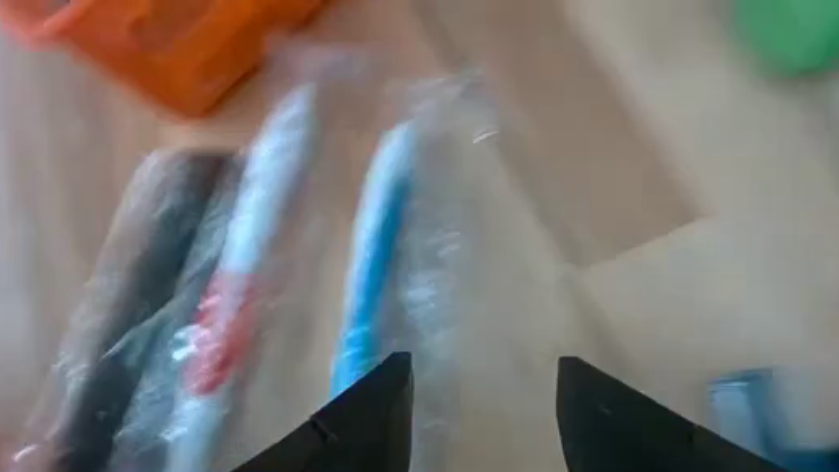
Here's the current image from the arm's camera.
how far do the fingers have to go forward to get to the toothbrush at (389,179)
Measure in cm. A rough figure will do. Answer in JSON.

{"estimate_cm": 3}

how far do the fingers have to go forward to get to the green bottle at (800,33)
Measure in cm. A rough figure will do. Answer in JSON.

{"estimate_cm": 4}

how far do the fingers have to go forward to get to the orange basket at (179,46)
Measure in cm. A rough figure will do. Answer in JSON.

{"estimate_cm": 5}

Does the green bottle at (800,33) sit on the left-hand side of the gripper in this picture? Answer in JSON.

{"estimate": false}

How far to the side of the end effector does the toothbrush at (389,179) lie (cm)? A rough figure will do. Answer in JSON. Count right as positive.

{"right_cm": -2}

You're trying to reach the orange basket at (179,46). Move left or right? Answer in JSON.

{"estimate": "left"}

